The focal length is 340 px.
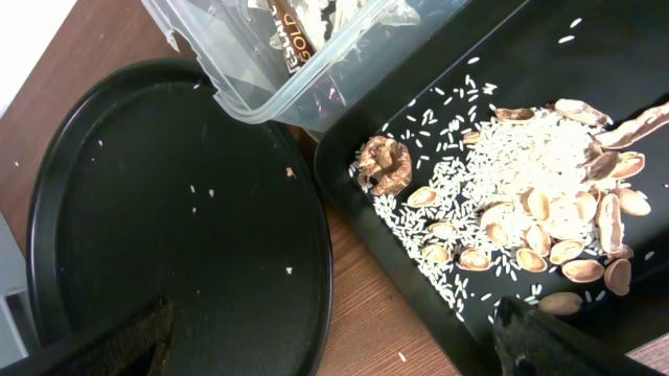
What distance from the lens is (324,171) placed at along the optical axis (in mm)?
232

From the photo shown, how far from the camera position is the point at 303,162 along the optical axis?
263 millimetres

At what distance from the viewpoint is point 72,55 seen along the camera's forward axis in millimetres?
389

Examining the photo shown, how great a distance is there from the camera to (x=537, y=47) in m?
0.213

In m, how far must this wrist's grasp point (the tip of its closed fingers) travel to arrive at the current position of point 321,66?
0.108

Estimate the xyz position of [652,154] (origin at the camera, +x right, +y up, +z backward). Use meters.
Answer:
(0.184, 0.019, -0.192)

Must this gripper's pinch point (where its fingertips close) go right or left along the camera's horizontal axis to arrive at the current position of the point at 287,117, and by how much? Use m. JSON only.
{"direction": "left", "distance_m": 0.024}

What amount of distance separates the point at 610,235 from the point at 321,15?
239 millimetres

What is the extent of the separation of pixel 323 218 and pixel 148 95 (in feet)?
0.742

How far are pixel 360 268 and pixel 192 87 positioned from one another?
0.224 m

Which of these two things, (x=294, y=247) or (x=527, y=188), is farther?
(x=294, y=247)

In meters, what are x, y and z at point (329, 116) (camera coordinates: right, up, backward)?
(-0.001, 0.047, -0.228)

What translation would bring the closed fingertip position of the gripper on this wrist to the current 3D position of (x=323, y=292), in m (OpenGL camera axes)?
(-0.006, -0.045, -0.161)

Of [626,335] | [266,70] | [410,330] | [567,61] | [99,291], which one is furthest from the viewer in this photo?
[99,291]

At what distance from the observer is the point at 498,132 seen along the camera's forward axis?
0.220 meters

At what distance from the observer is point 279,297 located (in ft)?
0.910

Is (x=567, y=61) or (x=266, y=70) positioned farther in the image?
(x=266, y=70)

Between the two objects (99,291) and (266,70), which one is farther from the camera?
(99,291)

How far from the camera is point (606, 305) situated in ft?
0.654

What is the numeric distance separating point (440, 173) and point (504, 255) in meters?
0.066

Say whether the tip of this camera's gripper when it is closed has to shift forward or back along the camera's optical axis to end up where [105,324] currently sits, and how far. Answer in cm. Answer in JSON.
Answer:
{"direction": "back", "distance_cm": 2.3}

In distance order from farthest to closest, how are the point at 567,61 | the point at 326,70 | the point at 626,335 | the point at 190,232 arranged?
the point at 190,232
the point at 567,61
the point at 626,335
the point at 326,70

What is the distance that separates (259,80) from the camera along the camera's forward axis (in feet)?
0.778

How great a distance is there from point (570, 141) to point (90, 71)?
18.14 inches

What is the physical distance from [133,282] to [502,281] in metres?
0.337

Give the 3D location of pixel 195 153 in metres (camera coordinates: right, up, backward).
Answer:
(-0.125, 0.032, -0.313)

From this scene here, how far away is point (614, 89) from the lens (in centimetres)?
19.8
